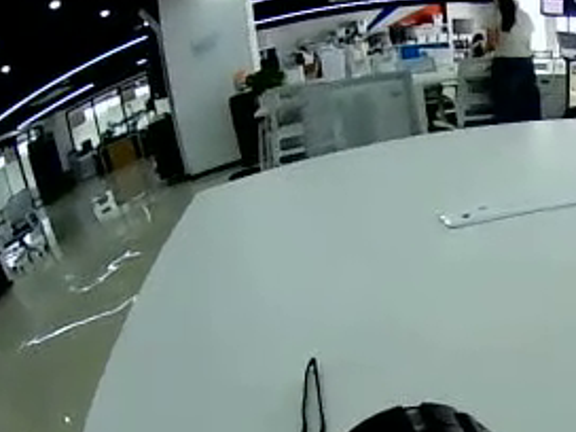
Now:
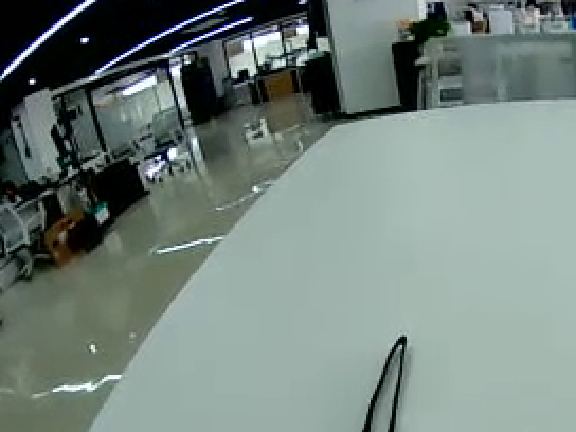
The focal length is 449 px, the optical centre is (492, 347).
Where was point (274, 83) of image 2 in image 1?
[117, 151]
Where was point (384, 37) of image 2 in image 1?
[222, 91]
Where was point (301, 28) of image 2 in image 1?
[140, 90]
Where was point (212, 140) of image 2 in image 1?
[63, 220]
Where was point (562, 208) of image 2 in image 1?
[412, 239]
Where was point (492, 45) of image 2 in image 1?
[327, 90]
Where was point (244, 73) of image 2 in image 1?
[88, 143]
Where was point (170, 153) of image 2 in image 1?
[27, 238]
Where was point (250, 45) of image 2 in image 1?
[92, 113]
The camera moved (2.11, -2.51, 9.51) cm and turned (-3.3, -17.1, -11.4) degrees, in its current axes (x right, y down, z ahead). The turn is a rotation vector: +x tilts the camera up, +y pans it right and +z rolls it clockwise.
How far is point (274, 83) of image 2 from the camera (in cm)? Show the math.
Match in image 1: (117, 151)
Lens distortion: too large to triangulate
Estimated depth ≈ 482.4 cm
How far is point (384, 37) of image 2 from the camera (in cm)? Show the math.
Match in image 1: (222, 91)
Lens distortion: too large to triangulate
Estimated depth ≈ 414.8 cm
